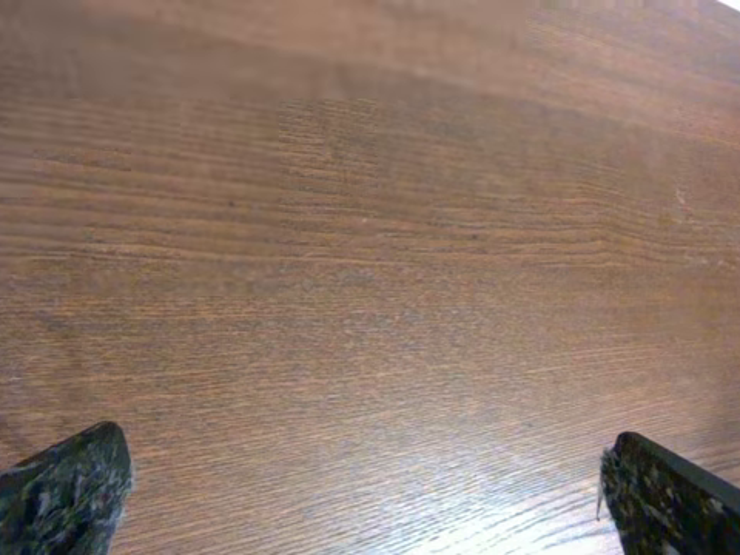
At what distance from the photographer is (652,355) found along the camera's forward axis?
33.4 cm

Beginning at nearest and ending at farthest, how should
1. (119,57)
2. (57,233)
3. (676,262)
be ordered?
(57,233)
(119,57)
(676,262)

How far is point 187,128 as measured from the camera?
213mm

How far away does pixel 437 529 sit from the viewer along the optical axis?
9.37 inches

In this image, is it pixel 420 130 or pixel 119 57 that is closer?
pixel 119 57

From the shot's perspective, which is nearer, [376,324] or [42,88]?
[42,88]

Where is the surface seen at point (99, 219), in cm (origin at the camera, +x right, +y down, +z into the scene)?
(-10.3, -2.2, 19.3)

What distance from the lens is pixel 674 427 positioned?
0.333m

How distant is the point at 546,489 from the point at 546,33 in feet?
0.956

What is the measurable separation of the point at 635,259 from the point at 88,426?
1.099 ft

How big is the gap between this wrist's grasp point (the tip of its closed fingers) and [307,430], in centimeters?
12.9

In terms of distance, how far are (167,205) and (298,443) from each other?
113 millimetres

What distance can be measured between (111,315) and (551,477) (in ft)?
0.778

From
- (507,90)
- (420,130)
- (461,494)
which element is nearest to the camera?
(461,494)

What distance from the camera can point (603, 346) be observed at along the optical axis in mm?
312

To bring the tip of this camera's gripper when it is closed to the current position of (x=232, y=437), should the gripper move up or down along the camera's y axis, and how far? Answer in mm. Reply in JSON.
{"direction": "down", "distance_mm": 30}

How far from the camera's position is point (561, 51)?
1.117ft

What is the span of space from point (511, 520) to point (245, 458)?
0.480ft

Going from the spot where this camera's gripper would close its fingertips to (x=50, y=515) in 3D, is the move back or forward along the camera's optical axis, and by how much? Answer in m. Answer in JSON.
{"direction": "back", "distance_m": 0.023}

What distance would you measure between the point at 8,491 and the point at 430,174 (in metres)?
0.234

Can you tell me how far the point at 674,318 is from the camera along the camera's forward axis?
353 millimetres

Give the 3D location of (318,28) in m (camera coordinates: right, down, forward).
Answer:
(-0.026, -0.126, 0.252)

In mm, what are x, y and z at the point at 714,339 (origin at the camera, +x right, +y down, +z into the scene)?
(262, 47, 372)

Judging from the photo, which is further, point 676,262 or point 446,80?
point 676,262

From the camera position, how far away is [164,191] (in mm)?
205

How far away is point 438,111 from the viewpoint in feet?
0.920

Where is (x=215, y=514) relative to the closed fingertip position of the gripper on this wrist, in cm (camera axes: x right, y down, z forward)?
(-6.1, 5.8, 10.0)
